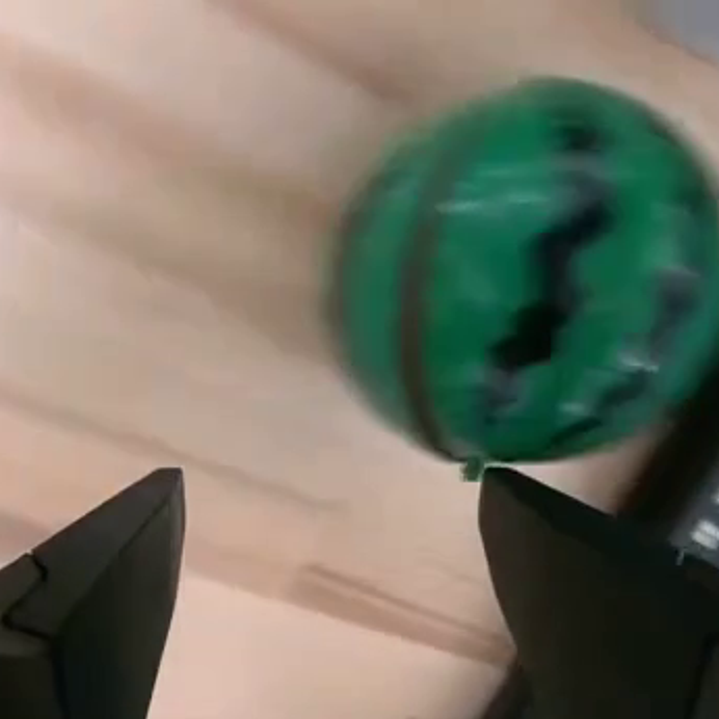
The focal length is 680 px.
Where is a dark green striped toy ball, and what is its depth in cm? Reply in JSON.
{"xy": [530, 289], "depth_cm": 9.5}
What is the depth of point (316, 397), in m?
0.149
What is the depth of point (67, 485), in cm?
14.8
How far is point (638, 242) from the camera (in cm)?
9.5
